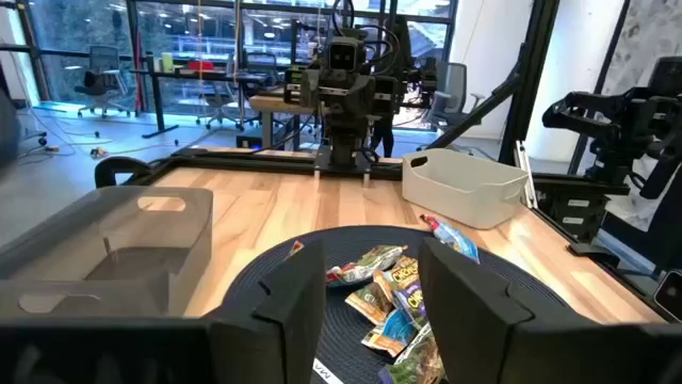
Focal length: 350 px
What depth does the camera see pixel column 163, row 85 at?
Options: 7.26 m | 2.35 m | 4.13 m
4.13 m
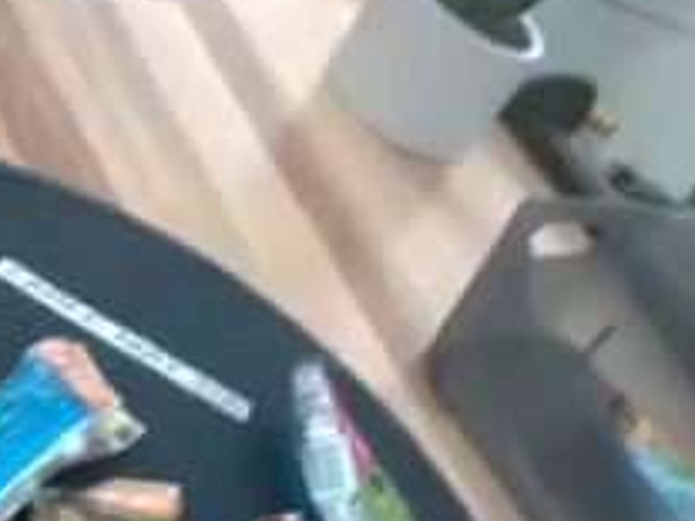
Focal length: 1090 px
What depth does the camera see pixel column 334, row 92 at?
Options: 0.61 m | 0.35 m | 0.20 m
0.61 m
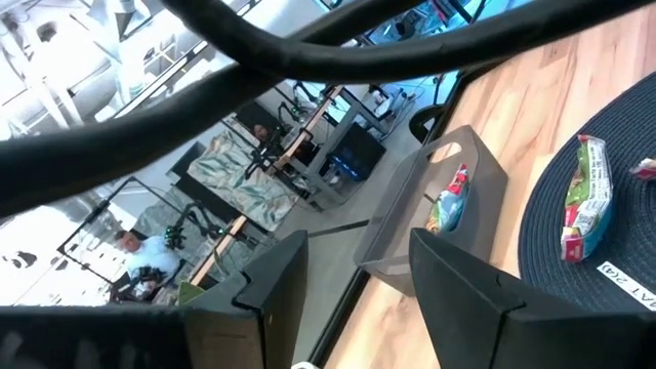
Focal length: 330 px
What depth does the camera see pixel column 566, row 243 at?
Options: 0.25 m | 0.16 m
0.25 m
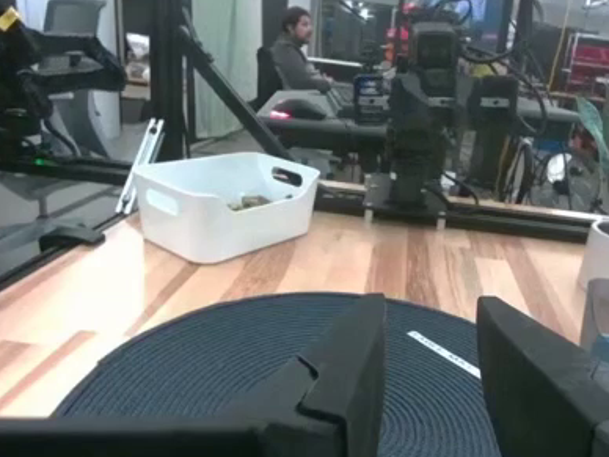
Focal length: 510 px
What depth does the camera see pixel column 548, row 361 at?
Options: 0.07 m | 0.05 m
0.07 m
